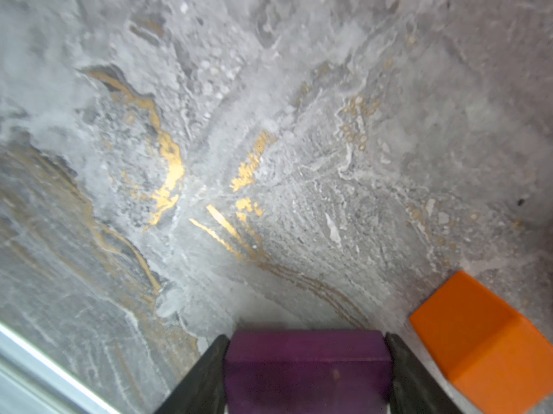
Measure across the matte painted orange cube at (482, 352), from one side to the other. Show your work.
Actual size ≈ 2.9 cm
Edge pixels: (450, 383), (523, 315)
Size in the image = √((523 - 450)² + (383 - 315)²) = 100 px
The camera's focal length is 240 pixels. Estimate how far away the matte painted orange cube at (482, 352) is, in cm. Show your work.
Depth = focal length × actual size / size in the image = 240 × 2.9 / 100 = 7.0 cm
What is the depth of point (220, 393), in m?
0.084
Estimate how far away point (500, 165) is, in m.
0.089
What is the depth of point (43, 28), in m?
0.076
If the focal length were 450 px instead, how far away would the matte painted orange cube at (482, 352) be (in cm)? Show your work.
Depth = focal length × actual size / size in the image = 450 × 2.9 / 100 = 13.1 cm
